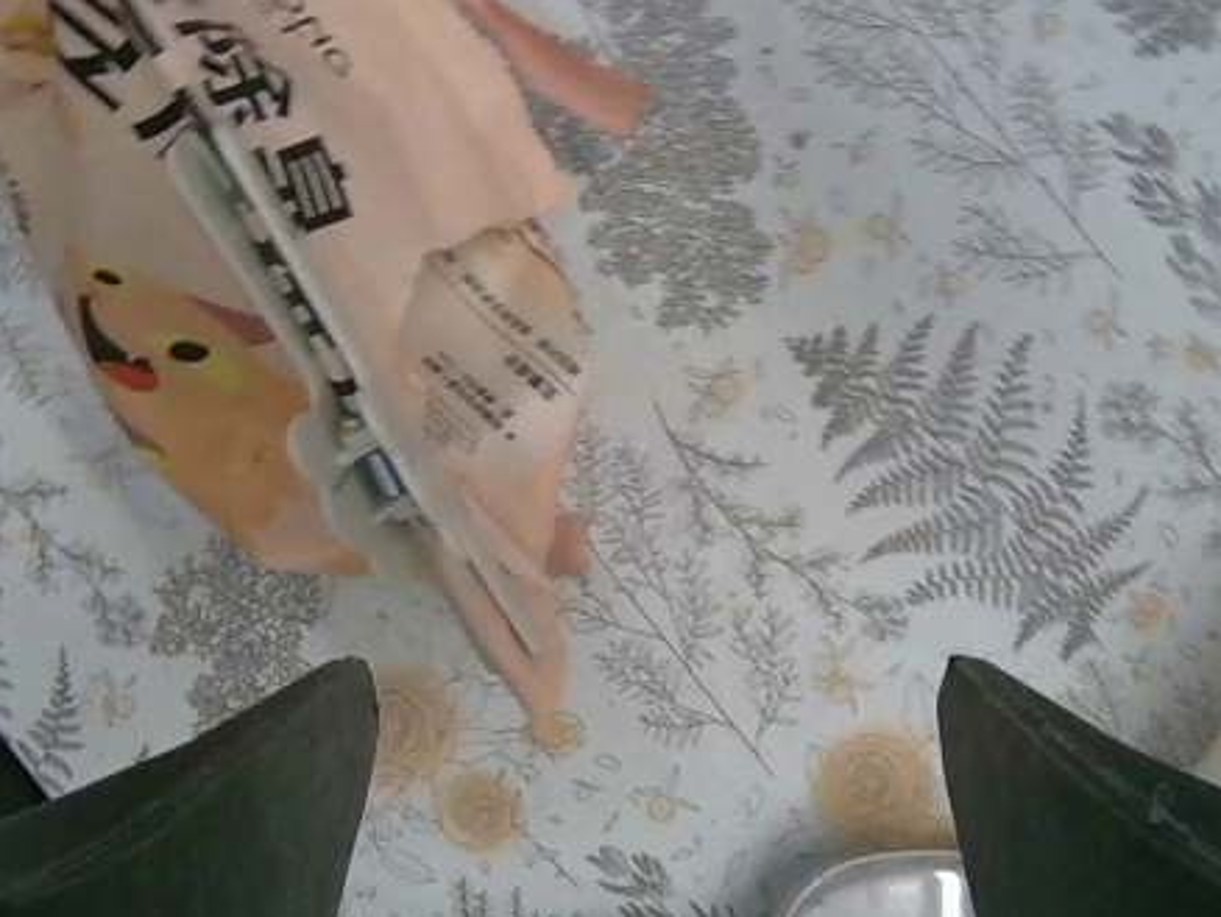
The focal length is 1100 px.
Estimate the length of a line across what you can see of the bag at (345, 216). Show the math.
True size: about 16.6 cm
Endpoints: (76, 343), (629, 84)
Size in pixels = sqrt((629 - 76)^2 + (343 - 84)^2) = 611 px
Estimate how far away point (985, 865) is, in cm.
12.8
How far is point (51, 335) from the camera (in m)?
0.360
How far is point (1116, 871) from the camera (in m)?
0.091
